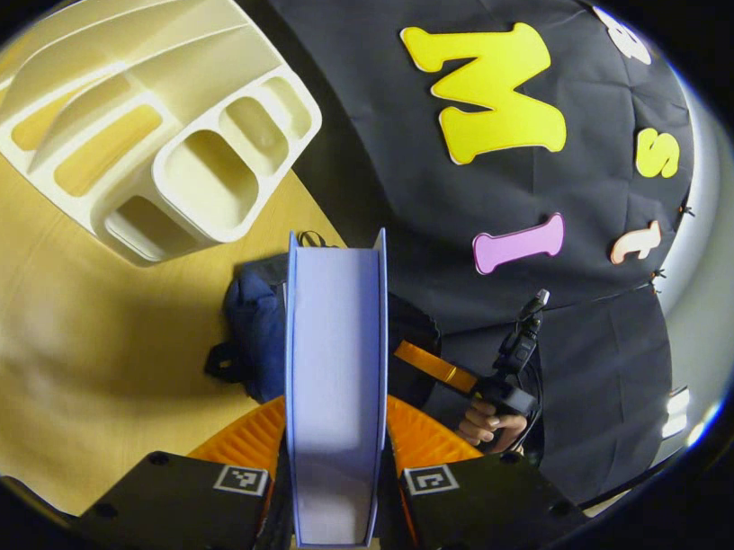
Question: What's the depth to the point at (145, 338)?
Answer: ~23.6 centimeters

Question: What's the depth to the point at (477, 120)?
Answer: ~41.3 centimeters

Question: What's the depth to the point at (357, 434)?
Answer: ~9.9 centimeters

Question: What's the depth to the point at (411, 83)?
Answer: ~36.4 centimeters

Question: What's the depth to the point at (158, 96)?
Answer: ~21.4 centimeters

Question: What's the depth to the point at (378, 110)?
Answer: ~40.7 centimeters

